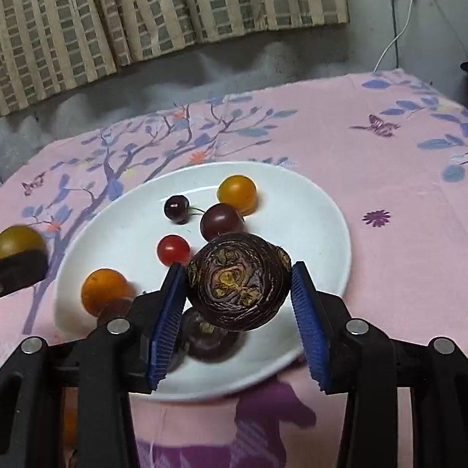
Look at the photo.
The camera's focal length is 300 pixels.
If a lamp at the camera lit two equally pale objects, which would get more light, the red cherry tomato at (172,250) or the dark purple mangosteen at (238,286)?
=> The dark purple mangosteen
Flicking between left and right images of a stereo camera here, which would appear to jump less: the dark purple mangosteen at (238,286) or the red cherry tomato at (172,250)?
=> The red cherry tomato
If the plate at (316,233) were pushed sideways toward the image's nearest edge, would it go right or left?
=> Right
